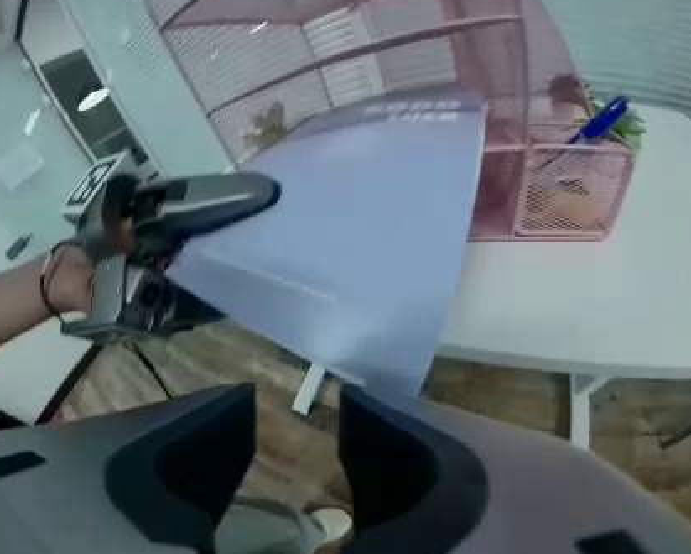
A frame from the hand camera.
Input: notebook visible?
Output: Yes.
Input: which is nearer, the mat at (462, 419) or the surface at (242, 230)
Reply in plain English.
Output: The camera can't see the mat from here.
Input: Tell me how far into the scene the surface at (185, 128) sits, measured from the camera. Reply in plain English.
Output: The camera is 79.4 centimeters from the surface at (185, 128).
